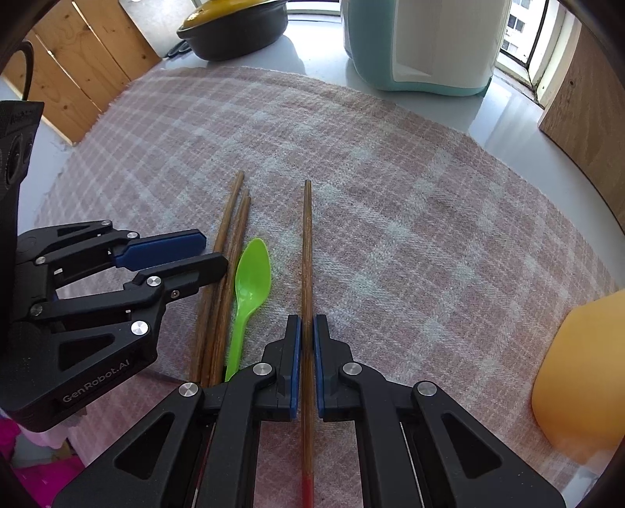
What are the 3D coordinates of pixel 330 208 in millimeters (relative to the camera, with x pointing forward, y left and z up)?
(144, -14, 31)

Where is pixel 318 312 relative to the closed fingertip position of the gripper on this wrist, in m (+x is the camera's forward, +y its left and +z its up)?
(-0.001, -0.005, 0.008)

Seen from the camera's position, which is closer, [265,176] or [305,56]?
[265,176]

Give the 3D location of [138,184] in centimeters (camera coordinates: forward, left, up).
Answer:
(18.4, 16.7, 7.5)

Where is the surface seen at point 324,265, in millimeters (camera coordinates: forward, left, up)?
(135, -9, -3)

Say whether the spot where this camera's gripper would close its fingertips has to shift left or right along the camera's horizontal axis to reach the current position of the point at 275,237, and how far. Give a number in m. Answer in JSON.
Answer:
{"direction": "left", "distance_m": 0.021}

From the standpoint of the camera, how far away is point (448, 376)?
0.107 metres

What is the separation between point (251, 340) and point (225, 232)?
7.0 centimetres

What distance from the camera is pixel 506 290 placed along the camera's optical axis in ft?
0.369

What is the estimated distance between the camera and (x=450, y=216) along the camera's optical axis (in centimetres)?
13.1

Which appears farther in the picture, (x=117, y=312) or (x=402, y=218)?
(x=402, y=218)

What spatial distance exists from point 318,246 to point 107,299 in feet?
0.371

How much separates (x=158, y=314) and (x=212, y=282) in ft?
0.156

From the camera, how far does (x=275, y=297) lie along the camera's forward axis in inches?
5.30

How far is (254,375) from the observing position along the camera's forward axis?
0.074 meters

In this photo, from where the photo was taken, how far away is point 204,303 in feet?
0.453

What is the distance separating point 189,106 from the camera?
20.7 centimetres

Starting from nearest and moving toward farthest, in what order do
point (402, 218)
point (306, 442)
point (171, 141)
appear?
point (306, 442) < point (402, 218) < point (171, 141)

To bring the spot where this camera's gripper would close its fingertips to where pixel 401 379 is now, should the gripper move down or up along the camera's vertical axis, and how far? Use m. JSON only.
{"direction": "down", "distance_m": 0.028}

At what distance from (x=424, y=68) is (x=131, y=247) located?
0.809 feet

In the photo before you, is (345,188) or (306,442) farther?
(345,188)

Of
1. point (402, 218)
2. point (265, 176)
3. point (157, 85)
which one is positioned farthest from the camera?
point (157, 85)

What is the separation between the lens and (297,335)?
0.334ft

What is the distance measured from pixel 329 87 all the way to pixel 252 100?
73 millimetres

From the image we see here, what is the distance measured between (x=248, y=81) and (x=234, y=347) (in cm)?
25.7

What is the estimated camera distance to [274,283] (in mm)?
137

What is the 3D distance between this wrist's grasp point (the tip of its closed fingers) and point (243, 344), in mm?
41
